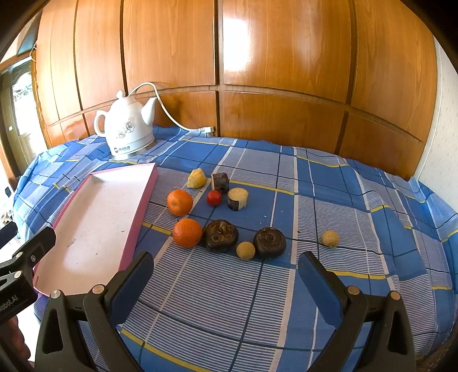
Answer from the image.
The small tan ball near <245, 249> width, in millimeters? Leave out the unit. -> 23
Before I pick it up, is the dark wrinkled fruit near <220, 237> wider than 100 mm? Yes or no? -> No.
What is the direct line distance between the red cherry tomato near <213, 197> and the shallow pink-rimmed tray near <97, 226>, in millimeters? Leave out the unit. -> 216
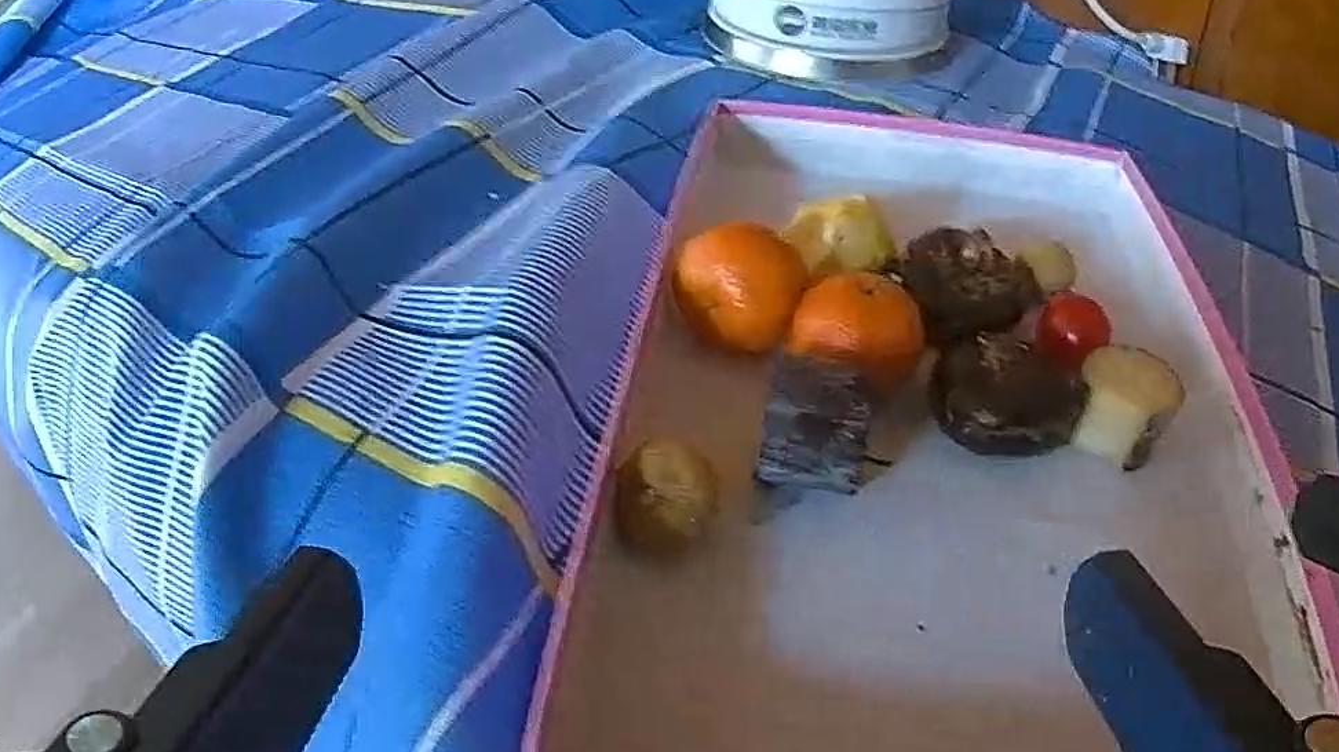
Before I pick it up, is the orange near <736, 280> wider than 50 mm? Yes or no? -> No.
What is the direct line distance between the dark wrinkled fruit near <996, 398> and the tomato near <1073, 329>, in millimeters? Leave out the unit. -> 51
